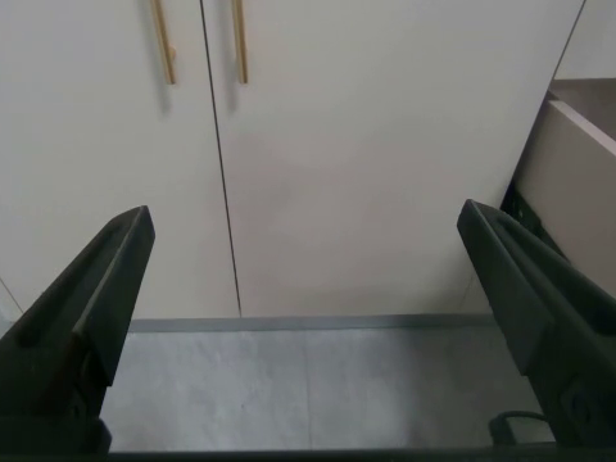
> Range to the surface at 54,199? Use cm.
55.6
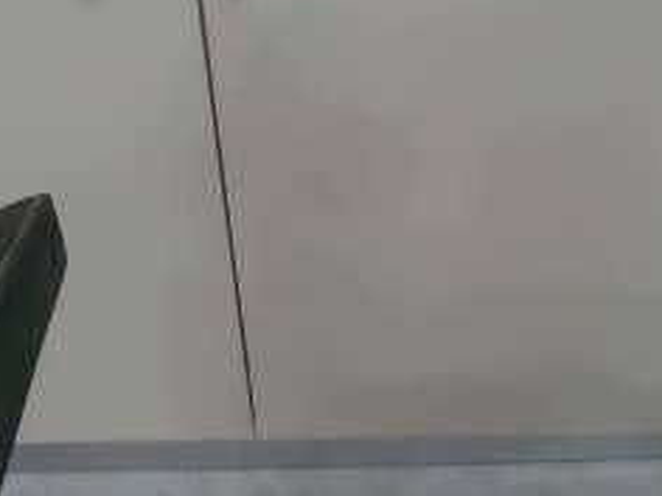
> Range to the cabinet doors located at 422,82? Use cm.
54.9
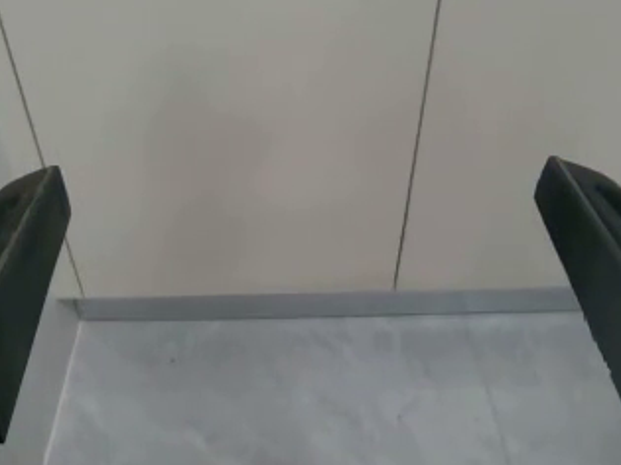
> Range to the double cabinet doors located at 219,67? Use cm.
59.4
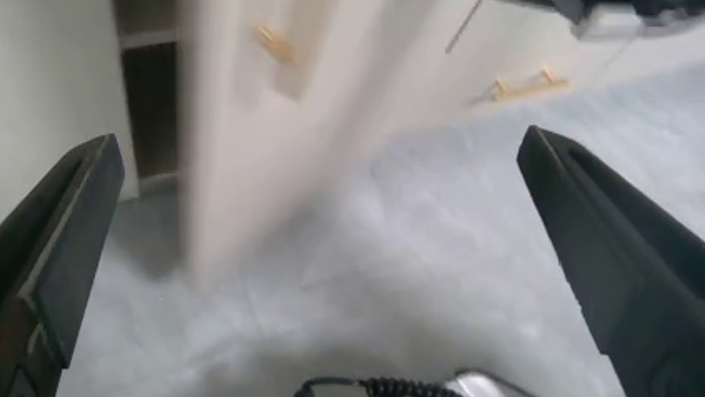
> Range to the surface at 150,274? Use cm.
78.3
